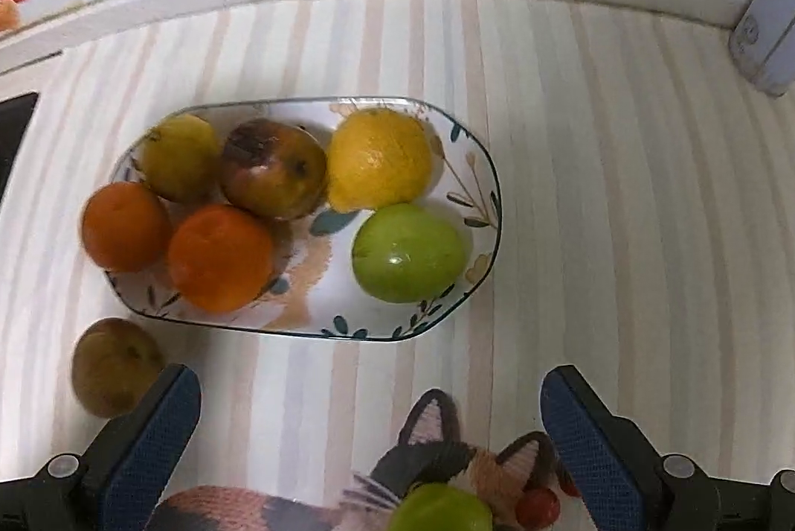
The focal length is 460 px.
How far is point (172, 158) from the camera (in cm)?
26.8
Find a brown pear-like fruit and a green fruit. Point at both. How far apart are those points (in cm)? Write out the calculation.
Brown pear-like fruit: at (270, 165), depth ≈ 24.4 cm
Green fruit: at (407, 256), depth ≈ 23.3 cm
Offset in the image plane ≈ 8.8 cm
Depth offset = 24.4 - 23.3 = 1.1 cm
Total distance = √(offset in the image plane² + depth offset²) = √(8.8² + 1.1²) = 8.9 cm
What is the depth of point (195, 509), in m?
0.250
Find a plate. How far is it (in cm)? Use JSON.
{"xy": [316, 296], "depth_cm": 27.7}
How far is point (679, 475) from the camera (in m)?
0.062
